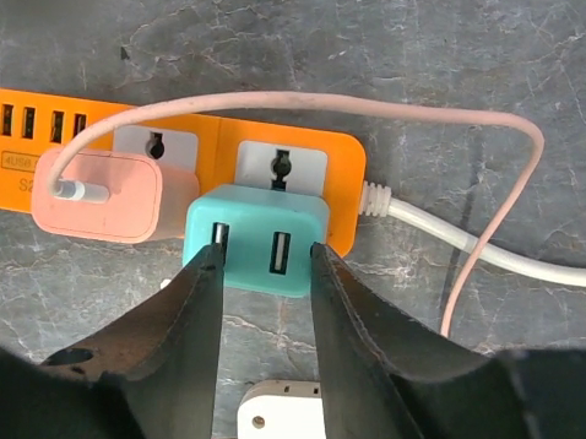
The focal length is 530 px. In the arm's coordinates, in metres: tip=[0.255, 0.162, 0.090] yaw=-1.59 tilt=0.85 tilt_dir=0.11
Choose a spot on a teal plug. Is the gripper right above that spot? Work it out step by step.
Teal plug: at (258, 213)
Going straight down, the gripper lands at: (269, 253)
Gap right in the image: about -0.003 m
Gap up in the image: about 0.012 m
Image right, in the arm's axes = (cos(yaw), sin(yaw)) = (cos(-1.59), sin(-1.59)) = (-0.019, -1.000)
Image up, in the arm's axes = (-sin(yaw), cos(yaw)) = (1.000, -0.019)
Move = gap right * image right + gap up * image up = -0.003 * (-0.019, -1.000) + 0.012 * (1.000, -0.019) = (0.012, 0.003) m
Target = tip + move = (0.255, 0.162) + (0.012, 0.003) = (0.267, 0.165) m
Length of the move = sqrt(0.012^2 + 0.003^2) = 0.012 m
Lined up (within 0.02 m)? 0.012 < 0.02, so yes
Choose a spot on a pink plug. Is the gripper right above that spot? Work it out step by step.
Pink plug: at (106, 199)
Going straight down, the gripper lands at: (269, 253)
Gap right in the image: about -0.050 m
Gap up in the image: about 0.016 m
Image right, in the arm's axes = (cos(yaw), sin(yaw)) = (cos(-1.59), sin(-1.59)) = (-0.019, -1.000)
Image up, in the arm's axes = (-sin(yaw), cos(yaw)) = (1.000, -0.019)
Move = gap right * image right + gap up * image up = -0.050 * (-0.019, -1.000) + 0.016 * (1.000, -0.019) = (0.017, 0.050) m
Target = tip + move = (0.255, 0.162) + (0.017, 0.050) = (0.272, 0.212) m
Length of the move = sqrt(0.017^2 + 0.050^2) = 0.053 m
Lined up (within 0.02 m)? 0.053 >= 0.02, so no
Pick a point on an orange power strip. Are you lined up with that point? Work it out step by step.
Orange power strip: at (19, 148)
Going straight down, the gripper lands at: (269, 253)
Gap right in the image: about -0.109 m
Gap up in the image: about 0.033 m
Image right, in the arm's axes = (cos(yaw), sin(yaw)) = (cos(-1.59), sin(-1.59)) = (-0.019, -1.000)
Image up, in the arm's axes = (-sin(yaw), cos(yaw)) = (1.000, -0.019)
Move = gap right * image right + gap up * image up = -0.109 * (-0.019, -1.000) + 0.033 * (1.000, -0.019) = (0.035, 0.108) m
Target = tip + move = (0.255, 0.162) + (0.035, 0.108) = (0.290, 0.270) m
Length of the move = sqrt(0.035^2 + 0.108^2) = 0.114 m
Lined up (within 0.02 m)? 0.114 >= 0.02, so no
